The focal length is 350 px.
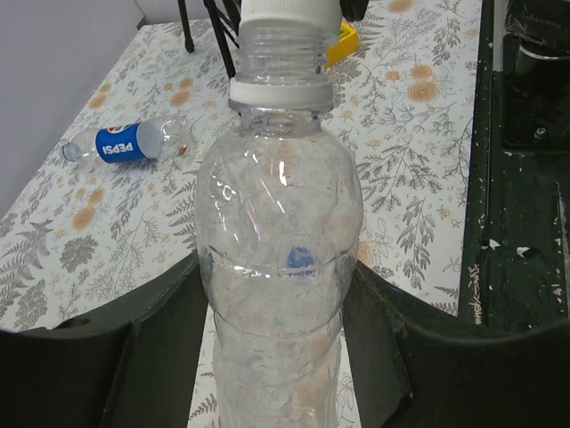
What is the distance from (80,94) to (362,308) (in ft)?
2.656

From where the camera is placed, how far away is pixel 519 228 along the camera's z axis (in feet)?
1.158

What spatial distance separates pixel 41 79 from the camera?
0.643 m

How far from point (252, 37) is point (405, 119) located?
414 millimetres

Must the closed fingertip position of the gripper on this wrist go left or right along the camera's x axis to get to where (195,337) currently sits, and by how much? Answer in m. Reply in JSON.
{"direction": "left", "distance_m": 0.025}

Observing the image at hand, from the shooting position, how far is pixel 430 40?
524 mm

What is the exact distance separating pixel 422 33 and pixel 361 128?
0.209 metres

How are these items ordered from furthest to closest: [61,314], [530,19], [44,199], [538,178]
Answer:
[44,199] > [61,314] > [538,178] > [530,19]

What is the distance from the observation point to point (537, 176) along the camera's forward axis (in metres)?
0.374

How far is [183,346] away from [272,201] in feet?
0.155

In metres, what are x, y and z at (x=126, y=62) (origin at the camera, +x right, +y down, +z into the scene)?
(-0.328, -0.333, 0.747)

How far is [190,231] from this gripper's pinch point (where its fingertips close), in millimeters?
334

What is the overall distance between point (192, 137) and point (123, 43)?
1.399 ft

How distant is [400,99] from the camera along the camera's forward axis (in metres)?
0.480

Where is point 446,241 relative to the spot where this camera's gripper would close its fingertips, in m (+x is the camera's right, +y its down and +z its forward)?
(0.178, 0.007, 0.214)

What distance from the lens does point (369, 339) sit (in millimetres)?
85

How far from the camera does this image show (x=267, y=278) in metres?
0.104

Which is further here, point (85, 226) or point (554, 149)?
point (85, 226)

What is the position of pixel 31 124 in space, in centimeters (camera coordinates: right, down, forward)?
(-45.4, -17.1, 63.5)

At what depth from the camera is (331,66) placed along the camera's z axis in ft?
1.817

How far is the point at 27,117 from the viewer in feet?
2.060

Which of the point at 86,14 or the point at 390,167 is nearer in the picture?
the point at 390,167

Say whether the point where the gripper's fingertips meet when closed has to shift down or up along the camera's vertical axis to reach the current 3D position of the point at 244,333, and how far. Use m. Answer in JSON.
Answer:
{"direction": "down", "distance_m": 0.021}

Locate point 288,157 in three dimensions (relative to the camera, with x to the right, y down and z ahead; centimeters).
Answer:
(0.3, -1.7, 9.8)

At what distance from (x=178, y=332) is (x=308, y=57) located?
0.268 feet

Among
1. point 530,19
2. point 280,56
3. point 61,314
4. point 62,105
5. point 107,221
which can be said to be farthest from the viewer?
point 62,105

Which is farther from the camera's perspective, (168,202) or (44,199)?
(44,199)
